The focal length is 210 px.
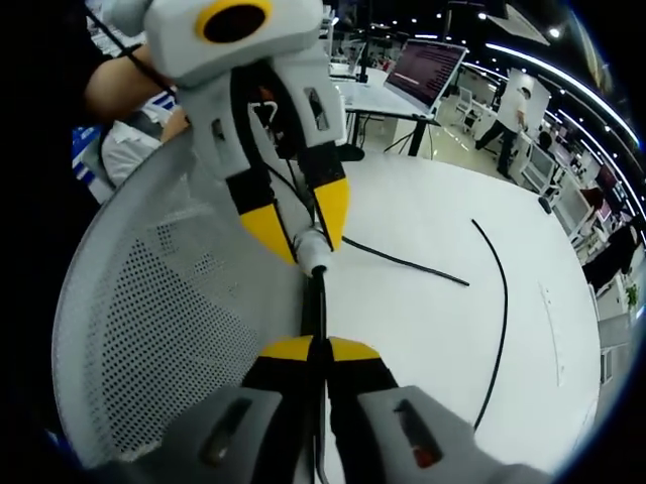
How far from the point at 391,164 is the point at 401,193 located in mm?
119

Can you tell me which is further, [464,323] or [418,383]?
[464,323]

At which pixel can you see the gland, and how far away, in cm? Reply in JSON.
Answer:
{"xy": [311, 249], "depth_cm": 12.0}

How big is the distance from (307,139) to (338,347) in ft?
0.350

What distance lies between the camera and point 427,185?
0.481 m

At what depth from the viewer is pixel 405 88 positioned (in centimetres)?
51.0

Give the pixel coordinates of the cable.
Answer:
[318,296]

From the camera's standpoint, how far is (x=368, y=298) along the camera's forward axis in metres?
0.294

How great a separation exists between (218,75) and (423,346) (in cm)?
35.2

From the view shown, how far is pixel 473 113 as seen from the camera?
3007 millimetres

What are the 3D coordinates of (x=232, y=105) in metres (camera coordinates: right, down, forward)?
(-0.046, -0.071, 0.085)

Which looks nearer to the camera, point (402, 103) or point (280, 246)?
point (280, 246)

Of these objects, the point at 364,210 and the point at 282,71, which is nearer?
the point at 282,71

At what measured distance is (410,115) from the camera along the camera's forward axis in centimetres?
43.4

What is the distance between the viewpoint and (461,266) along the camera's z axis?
0.339 meters

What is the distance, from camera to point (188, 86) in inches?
2.71

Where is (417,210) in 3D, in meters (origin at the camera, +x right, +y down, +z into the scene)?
(0.202, -0.072, 0.418)

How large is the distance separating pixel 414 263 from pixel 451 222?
172 millimetres

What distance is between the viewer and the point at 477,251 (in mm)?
364
